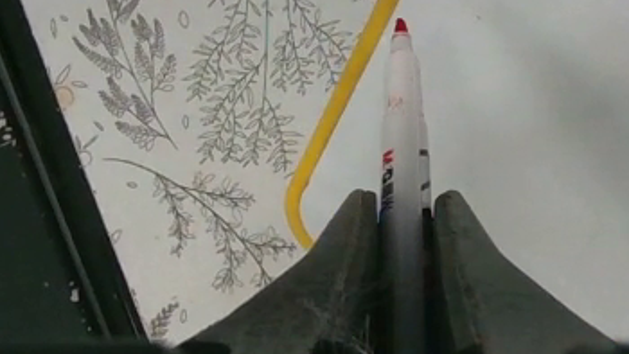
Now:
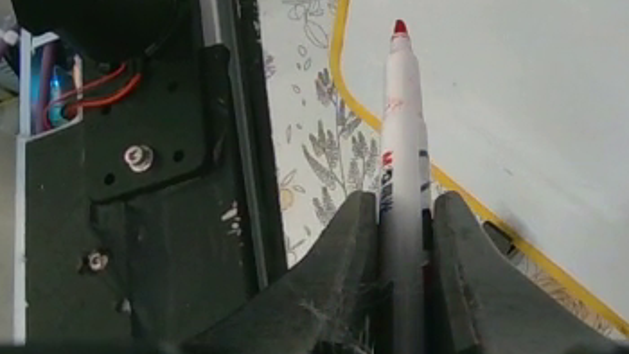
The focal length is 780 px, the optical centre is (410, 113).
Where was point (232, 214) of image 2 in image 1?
[1, 125]
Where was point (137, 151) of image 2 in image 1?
out of view
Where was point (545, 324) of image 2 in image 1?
on the gripper
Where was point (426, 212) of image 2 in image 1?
on the gripper
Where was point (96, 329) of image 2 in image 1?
out of view
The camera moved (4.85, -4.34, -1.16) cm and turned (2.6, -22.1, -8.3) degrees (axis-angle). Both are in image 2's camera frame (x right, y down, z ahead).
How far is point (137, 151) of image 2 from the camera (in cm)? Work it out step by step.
Same point in image 1: out of view, so can't triangulate
Depth: about 39.2 cm
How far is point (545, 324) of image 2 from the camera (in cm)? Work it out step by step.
Same point in image 1: it moves with the camera, so can't triangulate
Depth: about 8.3 cm
